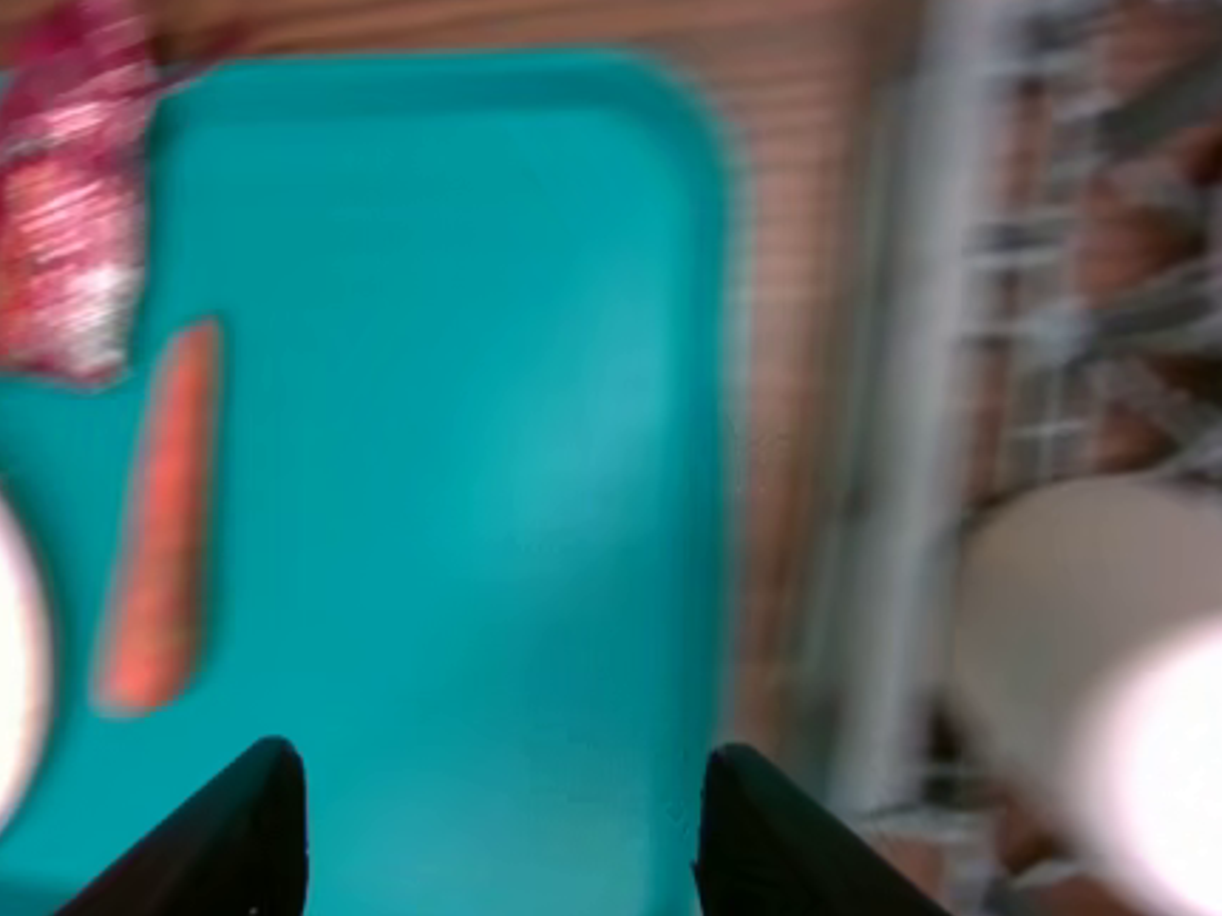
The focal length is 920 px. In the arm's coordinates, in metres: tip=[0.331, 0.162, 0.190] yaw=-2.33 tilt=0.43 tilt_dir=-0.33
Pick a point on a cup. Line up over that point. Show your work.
Cup: at (1217, 713)
Going straight down, the gripper lands at: (621, 541)
Gap right in the picture: about 0.102 m
Gap up in the picture: about -0.007 m
Picture right, in the arm's axes = (cos(yaw), sin(yaw)) = (cos(-2.33), sin(-2.33)) = (-0.688, -0.725)
Picture up, in the arm's axes = (-sin(yaw), cos(yaw)) = (0.725, -0.688)
Move = gap right * picture right + gap up * picture up = 0.102 * (-0.688, -0.725) + (-0.007) * (0.725, -0.688) = (-0.075, -0.069) m
Target = tip + move = (0.331, 0.162) + (-0.075, -0.069) = (0.256, 0.093) m
Length of the move = sqrt((-0.075)^2 + (-0.069)^2) = 0.102 m
Lined up before moving (within 0.02 m)? 0.102 >= 0.02, so no
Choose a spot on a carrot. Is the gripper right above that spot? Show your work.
Carrot: at (160, 517)
Going straight down, the gripper lands at: (621, 541)
Gap right in the picture: about -0.148 m
Gap up in the picture: about 0.005 m
Picture right, in the arm's axes = (cos(yaw), sin(yaw)) = (cos(-2.33), sin(-2.33)) = (-0.688, -0.725)
Picture up, in the arm's axes = (-sin(yaw), cos(yaw)) = (0.725, -0.688)
Move = gap right * picture right + gap up * picture up = -0.148 * (-0.688, -0.725) + 0.005 * (0.725, -0.688) = (0.105, 0.104) m
Target = tip + move = (0.331, 0.162) + (0.105, 0.104) = (0.436, 0.266) m
Length of the move = sqrt(0.105^2 + 0.104^2) = 0.148 m
Lined up (within 0.02 m)? 0.148 >= 0.02, so no
